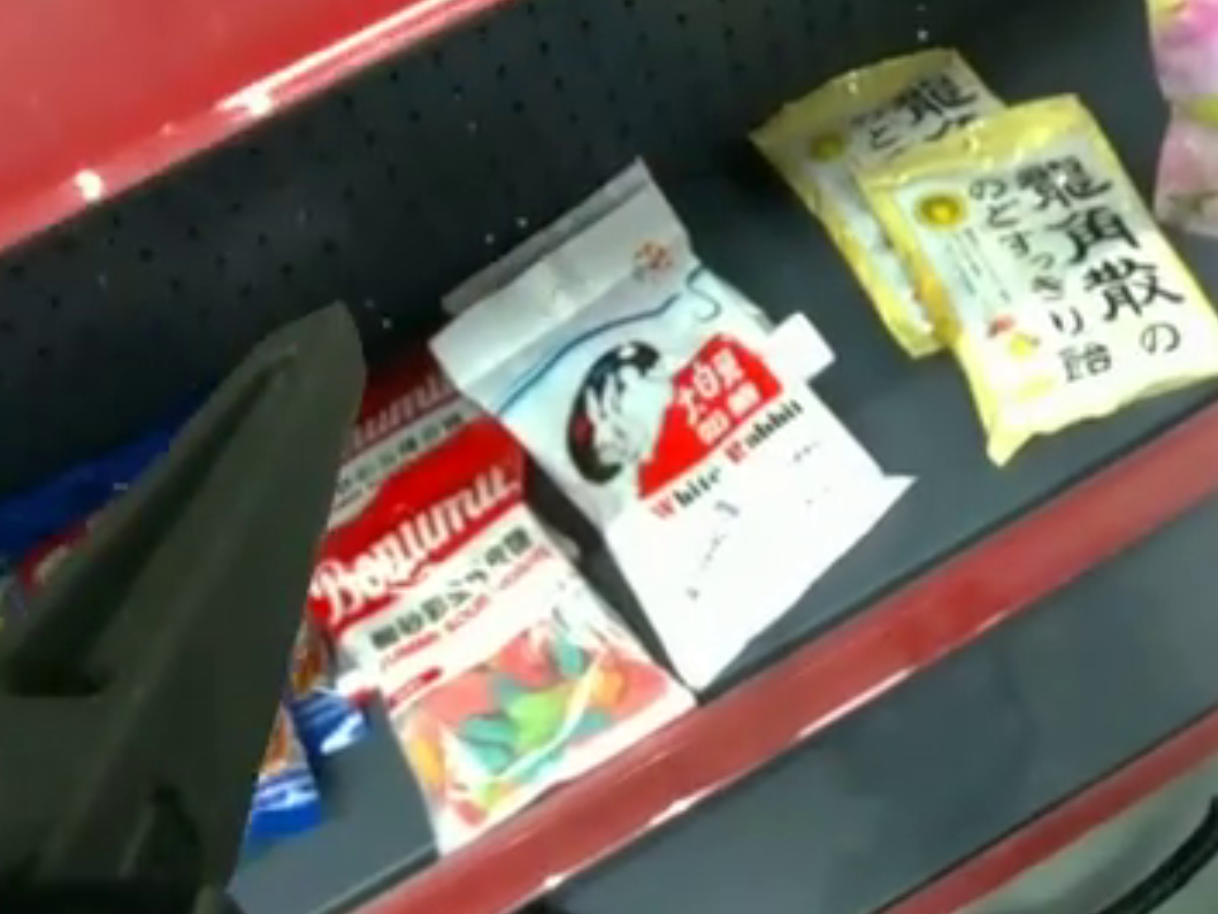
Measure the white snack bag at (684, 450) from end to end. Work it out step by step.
Physical size: about 21.1 cm
Edges: (528, 267), (803, 590)
Size in the image = sqrt((803 - 528)^2 + (590 - 267)^2) = 424 px
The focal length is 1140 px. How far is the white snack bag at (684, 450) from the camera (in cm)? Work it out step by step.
Depth = focal length * physical size / size in the image = 1140 * 21.1 / 424 = 56.7 cm
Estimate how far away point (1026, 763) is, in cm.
85.6
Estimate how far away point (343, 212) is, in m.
0.58
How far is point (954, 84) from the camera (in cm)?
64.9
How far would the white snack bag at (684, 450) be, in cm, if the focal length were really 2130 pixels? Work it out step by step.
Depth = focal length * physical size / size in the image = 2130 * 21.1 / 424 = 106.0 cm
